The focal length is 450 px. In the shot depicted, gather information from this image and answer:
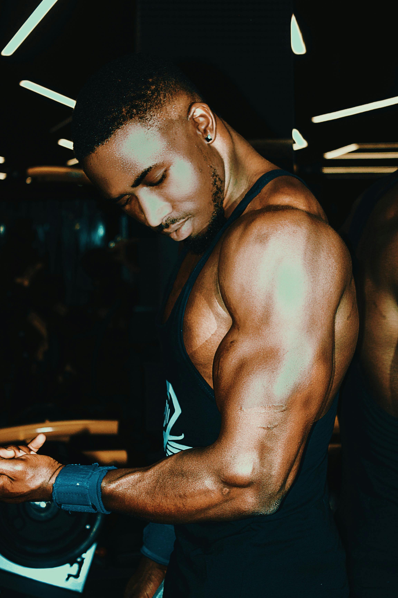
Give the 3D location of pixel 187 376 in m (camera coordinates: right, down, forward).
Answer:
(-0.03, 0.17, 1.02)

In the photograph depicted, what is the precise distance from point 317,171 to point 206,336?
8142 millimetres

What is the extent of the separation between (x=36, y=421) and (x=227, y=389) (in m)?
2.23

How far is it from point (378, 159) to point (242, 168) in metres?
7.36

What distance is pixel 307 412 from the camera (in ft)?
2.71

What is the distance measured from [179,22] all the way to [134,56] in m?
1.26

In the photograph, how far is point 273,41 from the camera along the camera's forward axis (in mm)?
2121

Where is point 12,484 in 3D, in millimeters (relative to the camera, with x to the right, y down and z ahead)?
(-418, 415, 1014)

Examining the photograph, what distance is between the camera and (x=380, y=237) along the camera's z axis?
3.86 ft

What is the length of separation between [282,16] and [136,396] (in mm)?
4013

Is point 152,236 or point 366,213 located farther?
point 152,236

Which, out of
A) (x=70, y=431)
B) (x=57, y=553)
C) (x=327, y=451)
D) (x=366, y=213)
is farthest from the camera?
(x=70, y=431)

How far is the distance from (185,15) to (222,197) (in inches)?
57.8

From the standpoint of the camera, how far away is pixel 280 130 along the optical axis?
6.86 ft

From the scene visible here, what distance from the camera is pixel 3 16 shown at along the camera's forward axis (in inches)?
116

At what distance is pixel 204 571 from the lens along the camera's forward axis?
1.01 m

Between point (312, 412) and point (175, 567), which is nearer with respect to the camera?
point (312, 412)

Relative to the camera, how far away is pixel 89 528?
74.7 inches

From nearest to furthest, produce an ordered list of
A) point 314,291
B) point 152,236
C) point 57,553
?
point 314,291, point 57,553, point 152,236

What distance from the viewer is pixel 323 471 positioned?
1.06 meters

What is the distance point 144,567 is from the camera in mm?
1358

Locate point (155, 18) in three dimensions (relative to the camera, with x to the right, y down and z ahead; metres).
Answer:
(-0.20, -1.30, 2.11)

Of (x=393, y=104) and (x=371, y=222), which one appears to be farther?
(x=393, y=104)
